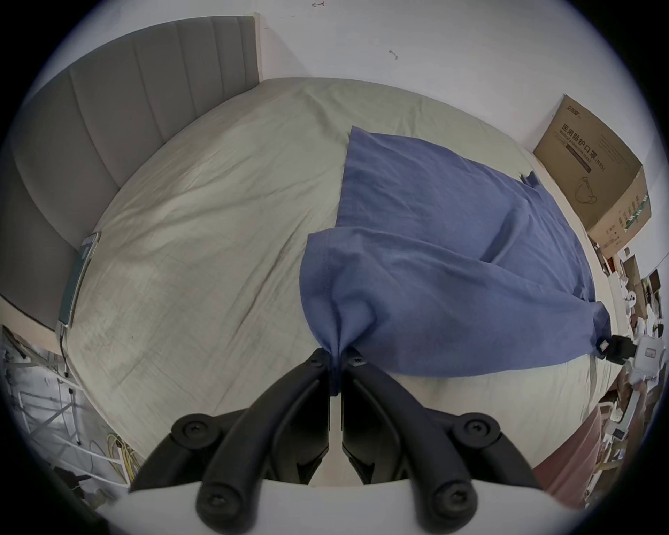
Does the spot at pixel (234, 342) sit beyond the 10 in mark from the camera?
No.
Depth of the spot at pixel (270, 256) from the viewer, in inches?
It's about 6.7 in away.
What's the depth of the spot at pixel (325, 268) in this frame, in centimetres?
16.3 cm or so.
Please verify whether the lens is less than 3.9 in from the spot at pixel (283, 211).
No.
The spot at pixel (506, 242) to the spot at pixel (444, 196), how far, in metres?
That's roughly 0.111 m.
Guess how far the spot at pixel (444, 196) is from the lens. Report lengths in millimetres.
Depth: 230 mm.
